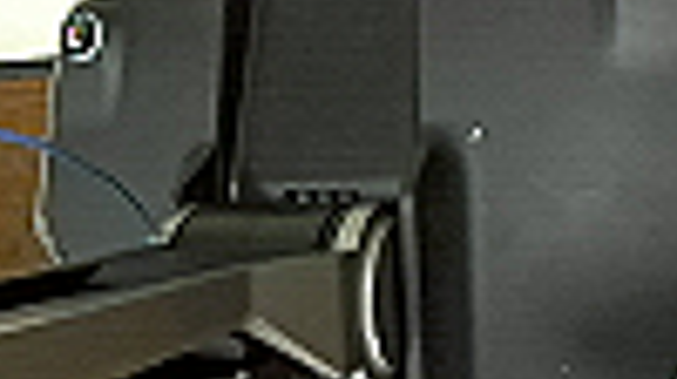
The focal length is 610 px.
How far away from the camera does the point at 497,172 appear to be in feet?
1.421

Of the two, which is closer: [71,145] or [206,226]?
[206,226]

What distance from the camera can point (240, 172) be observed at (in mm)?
570

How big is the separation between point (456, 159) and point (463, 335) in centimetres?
12.3

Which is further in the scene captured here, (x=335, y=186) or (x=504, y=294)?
(x=335, y=186)

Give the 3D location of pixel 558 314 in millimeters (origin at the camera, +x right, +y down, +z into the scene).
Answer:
(145, 82, 411)

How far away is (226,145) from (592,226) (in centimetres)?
31.9

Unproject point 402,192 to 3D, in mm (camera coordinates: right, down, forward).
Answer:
(44, 2, 417)

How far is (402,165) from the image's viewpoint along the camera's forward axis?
0.492m

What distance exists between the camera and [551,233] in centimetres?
41.7

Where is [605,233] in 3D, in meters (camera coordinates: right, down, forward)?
(0.175, 0.029, 0.405)

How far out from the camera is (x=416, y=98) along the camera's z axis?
49.8cm

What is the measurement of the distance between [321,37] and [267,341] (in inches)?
12.36

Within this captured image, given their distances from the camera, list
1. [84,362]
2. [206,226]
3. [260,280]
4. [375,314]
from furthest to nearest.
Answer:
[206,226] → [375,314] → [260,280] → [84,362]

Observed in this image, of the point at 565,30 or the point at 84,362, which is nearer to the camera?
the point at 84,362

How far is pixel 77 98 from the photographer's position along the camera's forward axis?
0.643 metres

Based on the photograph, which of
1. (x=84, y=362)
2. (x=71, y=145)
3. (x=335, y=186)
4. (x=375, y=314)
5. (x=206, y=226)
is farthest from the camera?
(x=71, y=145)

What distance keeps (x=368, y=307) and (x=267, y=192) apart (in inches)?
8.01

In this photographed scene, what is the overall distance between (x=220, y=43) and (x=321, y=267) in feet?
0.946

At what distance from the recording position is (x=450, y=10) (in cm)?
45.7

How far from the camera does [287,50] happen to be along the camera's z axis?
0.572 metres

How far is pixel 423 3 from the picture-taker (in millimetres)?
467

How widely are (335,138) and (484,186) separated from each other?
14.9 centimetres
